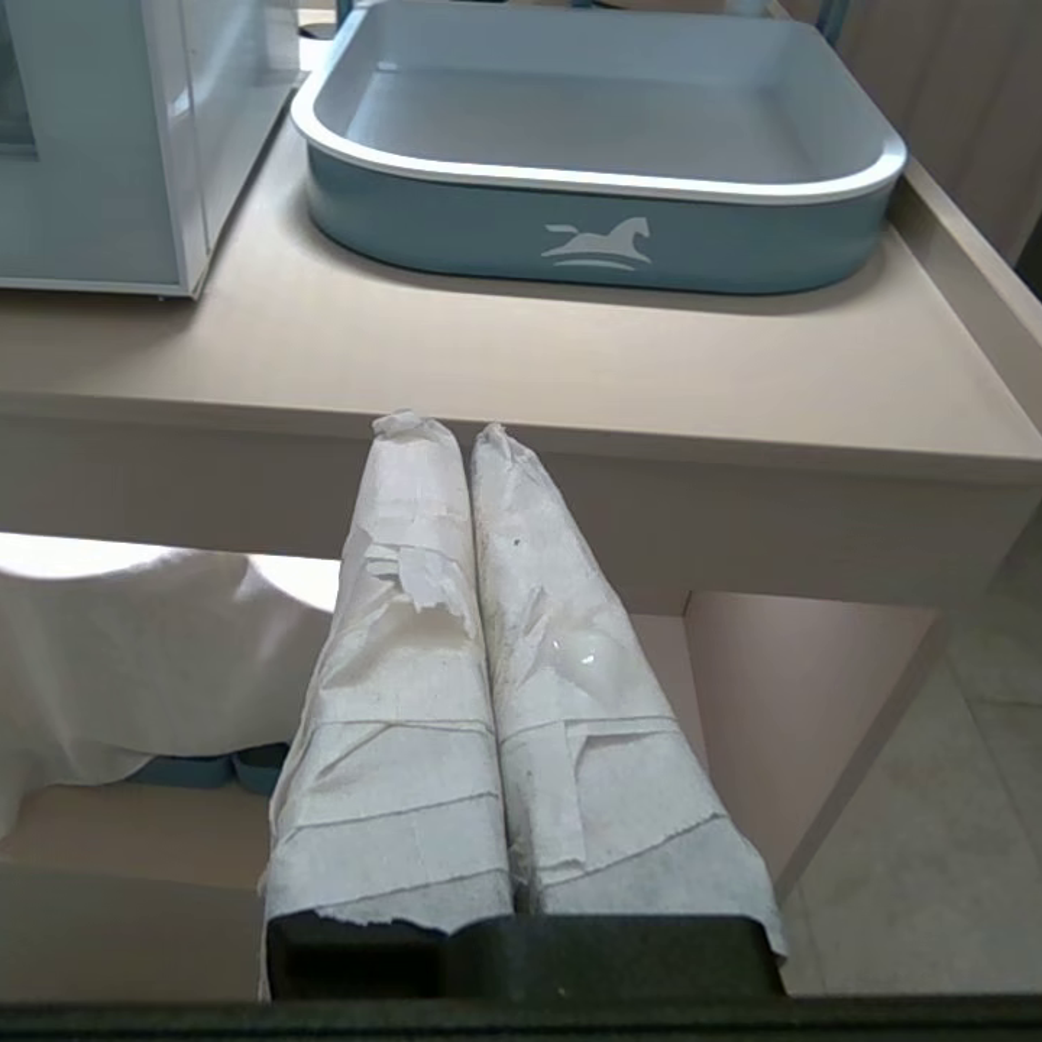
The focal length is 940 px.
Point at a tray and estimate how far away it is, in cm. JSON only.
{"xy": [569, 146], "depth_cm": 65.8}
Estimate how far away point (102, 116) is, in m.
0.417
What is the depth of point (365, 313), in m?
0.491
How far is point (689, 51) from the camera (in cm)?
73.2
